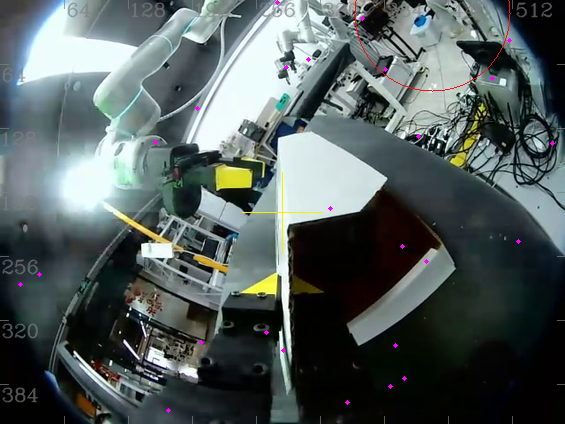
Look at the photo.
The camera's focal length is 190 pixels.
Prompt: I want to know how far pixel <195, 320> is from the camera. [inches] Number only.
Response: 135.0

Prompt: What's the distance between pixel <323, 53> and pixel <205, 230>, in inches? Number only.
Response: 175.8

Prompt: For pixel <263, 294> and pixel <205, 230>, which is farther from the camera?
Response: pixel <205, 230>

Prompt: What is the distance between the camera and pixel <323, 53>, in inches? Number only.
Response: 110.1

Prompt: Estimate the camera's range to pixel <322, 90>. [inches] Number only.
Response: 41.2

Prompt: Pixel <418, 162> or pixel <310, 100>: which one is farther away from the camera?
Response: pixel <310, 100>

